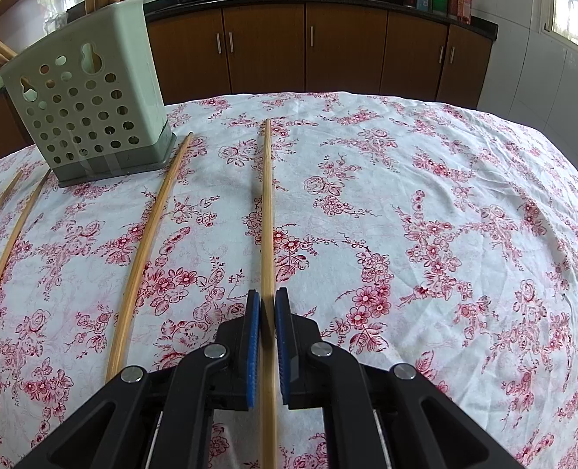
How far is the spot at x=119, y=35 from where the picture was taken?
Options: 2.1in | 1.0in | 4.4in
4.4in
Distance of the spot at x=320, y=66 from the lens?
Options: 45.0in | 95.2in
45.0in
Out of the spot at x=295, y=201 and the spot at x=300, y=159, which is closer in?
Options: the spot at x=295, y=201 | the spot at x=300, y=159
the spot at x=295, y=201
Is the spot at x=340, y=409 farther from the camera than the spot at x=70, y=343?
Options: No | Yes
No
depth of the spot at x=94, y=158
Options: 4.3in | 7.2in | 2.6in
7.2in
